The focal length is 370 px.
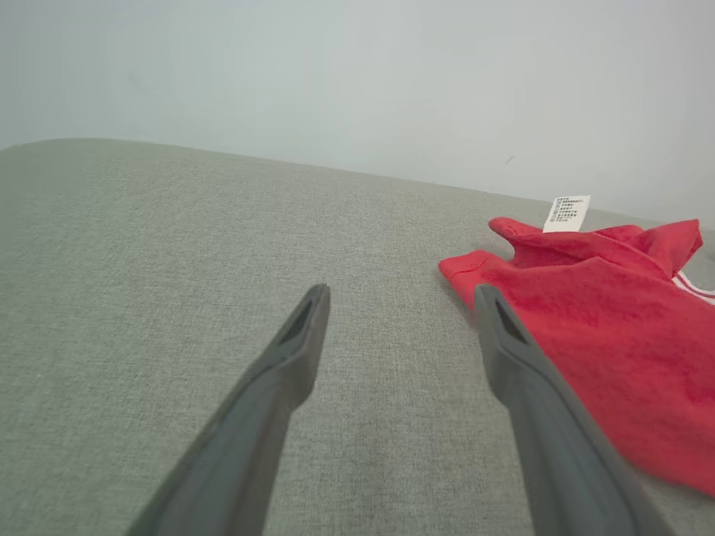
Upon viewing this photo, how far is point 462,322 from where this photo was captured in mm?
225

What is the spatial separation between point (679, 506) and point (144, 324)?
286 mm

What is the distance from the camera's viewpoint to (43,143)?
1.297ft

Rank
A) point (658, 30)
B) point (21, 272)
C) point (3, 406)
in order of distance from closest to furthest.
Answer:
point (3, 406)
point (21, 272)
point (658, 30)

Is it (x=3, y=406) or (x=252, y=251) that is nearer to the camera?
(x=3, y=406)

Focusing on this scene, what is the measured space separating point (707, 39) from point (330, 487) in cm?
75.5

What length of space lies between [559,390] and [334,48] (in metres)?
0.53

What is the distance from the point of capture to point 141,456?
155 mm

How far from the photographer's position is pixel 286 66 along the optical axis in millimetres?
493

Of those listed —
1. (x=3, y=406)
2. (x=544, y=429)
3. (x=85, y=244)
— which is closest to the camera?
(x=544, y=429)

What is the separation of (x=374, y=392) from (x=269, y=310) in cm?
7.6

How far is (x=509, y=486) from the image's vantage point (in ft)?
0.52

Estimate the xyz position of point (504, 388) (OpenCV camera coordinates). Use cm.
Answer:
(3.2, 2.7, 7.8)

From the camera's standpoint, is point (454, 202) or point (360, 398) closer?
point (360, 398)

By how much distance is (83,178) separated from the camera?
1.031 feet

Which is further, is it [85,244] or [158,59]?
[158,59]

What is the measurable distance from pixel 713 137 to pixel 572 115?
28.4 centimetres

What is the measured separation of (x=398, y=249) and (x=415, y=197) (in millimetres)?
111

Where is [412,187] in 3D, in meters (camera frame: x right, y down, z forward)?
(0.061, -0.090, 0.396)

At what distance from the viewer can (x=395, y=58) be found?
48.6 centimetres

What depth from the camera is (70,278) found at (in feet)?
0.72

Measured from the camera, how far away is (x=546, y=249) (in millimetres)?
224

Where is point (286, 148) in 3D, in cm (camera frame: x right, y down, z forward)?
(-10.8, -18.3, 56.0)
